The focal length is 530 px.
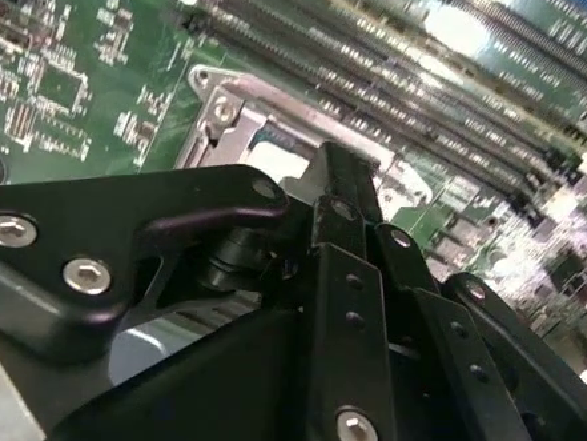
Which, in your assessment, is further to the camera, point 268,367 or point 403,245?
point 403,245

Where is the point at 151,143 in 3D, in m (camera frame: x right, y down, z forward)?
(-0.055, -0.030, 0.206)

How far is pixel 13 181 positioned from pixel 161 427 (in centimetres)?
19.5

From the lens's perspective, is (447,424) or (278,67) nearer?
(447,424)

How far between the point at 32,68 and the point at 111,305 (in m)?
0.16

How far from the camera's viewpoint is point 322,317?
8.3cm

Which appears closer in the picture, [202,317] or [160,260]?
[160,260]

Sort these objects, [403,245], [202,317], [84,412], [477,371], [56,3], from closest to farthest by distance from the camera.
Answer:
[84,412] → [477,371] → [403,245] → [56,3] → [202,317]

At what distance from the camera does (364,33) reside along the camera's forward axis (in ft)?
0.58

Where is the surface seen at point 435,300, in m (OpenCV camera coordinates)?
(0.028, 0.016, 0.104)

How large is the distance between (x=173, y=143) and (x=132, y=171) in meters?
0.02

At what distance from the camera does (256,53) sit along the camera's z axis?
0.18 meters

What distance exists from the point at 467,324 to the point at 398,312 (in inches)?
0.56

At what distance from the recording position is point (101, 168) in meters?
0.21

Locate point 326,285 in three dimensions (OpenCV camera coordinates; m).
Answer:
(0.006, 0.011, 0.091)

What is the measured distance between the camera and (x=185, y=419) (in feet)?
0.21

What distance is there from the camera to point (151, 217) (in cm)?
9.1

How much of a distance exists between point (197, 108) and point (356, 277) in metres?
0.12

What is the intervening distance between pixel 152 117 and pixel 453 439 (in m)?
0.16

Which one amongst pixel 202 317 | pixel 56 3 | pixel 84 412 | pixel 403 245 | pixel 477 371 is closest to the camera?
pixel 84 412

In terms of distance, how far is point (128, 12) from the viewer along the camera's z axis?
0.593 feet

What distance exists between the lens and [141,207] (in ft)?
0.30

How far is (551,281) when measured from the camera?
0.734ft
